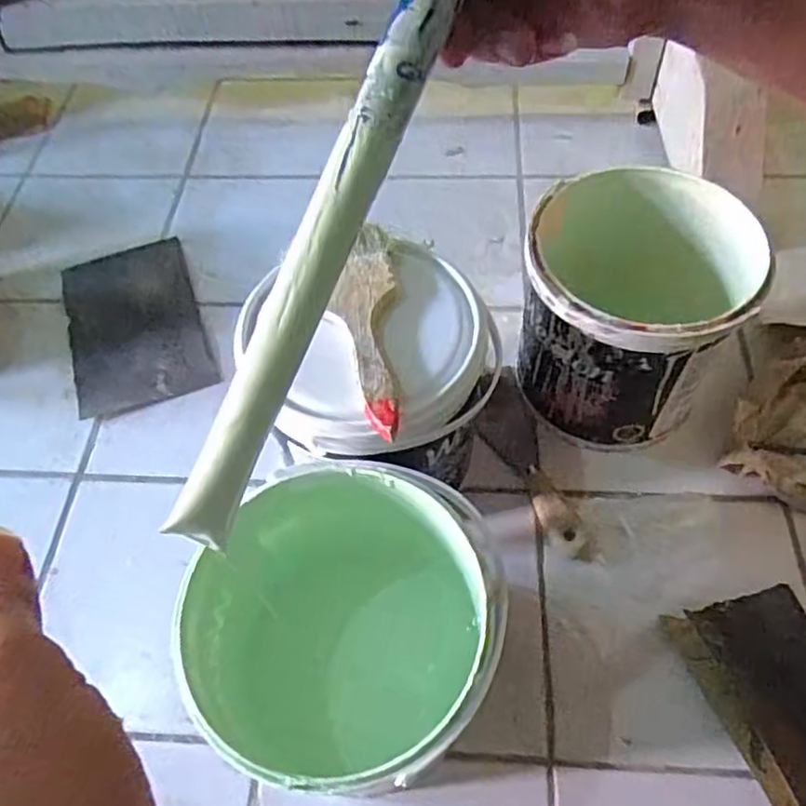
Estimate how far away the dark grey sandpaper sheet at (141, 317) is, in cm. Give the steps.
Edge pixels: (107, 255), (153, 404)
Physical span ≈ 17.2 cm
Apparent span = √((153 − 107)² + (404 − 255)²) = 156 px
Focal length ≈ 660 px
Depth = focal length × physical span ÷ apparent span = 660 × 17.2 ÷ 156 = 72.8 cm
